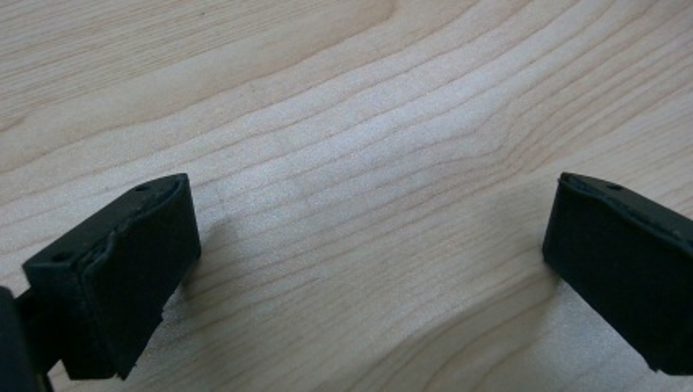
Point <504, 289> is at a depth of 9.2 centimeters.
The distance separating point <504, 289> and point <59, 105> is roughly 14.0 centimeters.
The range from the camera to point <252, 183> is 10.0 centimeters.
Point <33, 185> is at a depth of 9.8 centimeters.
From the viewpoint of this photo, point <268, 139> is 10.6 centimeters away.
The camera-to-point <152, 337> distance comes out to 8.5 centimeters.
